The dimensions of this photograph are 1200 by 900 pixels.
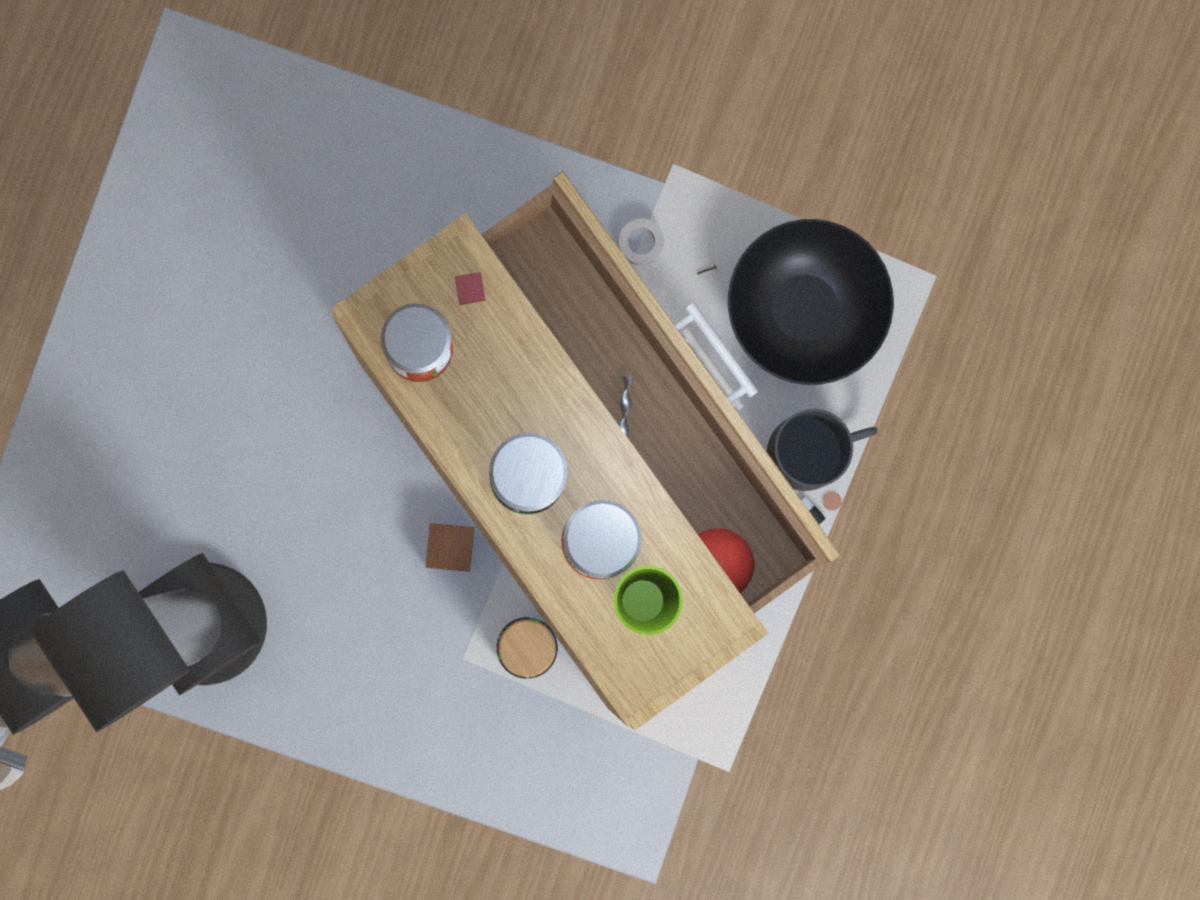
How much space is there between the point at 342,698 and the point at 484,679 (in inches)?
6.53

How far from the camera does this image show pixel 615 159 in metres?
4.537

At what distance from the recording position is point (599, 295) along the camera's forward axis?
3.168m

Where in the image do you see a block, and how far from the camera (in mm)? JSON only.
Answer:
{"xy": [470, 288], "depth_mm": 2999}

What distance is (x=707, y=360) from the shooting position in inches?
138.89

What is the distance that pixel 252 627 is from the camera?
3.405m

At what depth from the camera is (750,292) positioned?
141.67 inches

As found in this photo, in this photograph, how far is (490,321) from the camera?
302.4 centimetres

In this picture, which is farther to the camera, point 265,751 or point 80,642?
point 265,751

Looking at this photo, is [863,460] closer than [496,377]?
No

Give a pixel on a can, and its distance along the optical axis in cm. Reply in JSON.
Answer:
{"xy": [527, 473], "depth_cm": 290.7}

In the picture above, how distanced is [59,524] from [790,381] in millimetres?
862

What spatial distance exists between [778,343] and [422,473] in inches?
17.42

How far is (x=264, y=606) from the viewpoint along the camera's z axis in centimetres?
357.2

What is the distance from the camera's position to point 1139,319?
4.549 metres

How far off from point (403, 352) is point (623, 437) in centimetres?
25.5

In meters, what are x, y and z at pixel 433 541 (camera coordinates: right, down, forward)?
(-0.191, 0.105, 3.540)

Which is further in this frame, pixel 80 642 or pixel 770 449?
pixel 770 449

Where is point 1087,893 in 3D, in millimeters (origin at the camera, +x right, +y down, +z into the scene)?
(711, 647, 4501)
